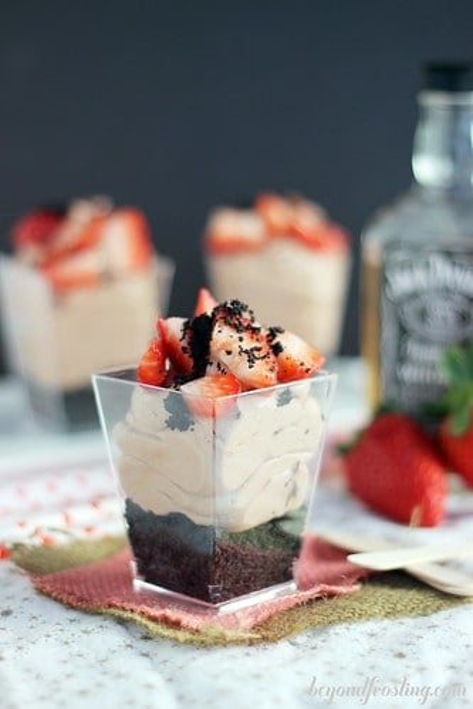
which one closer to camera, the blurred dessert cup in background near (283, 264) or the parfait dessert near (216, 452)?
[A] the parfait dessert
[B] the blurred dessert cup in background

A

Please tell me whether the whole strawberry near (397, 471) or the strawberry slice on top near (243, 354) is farther from the camera.
[A] the whole strawberry
[B] the strawberry slice on top

A

Edge to edge, how wide is the whole strawberry near (397, 471)?
[A] 3.2 cm
[B] 1.4 cm
[C] 2.1 cm
[D] 4.8 cm

A

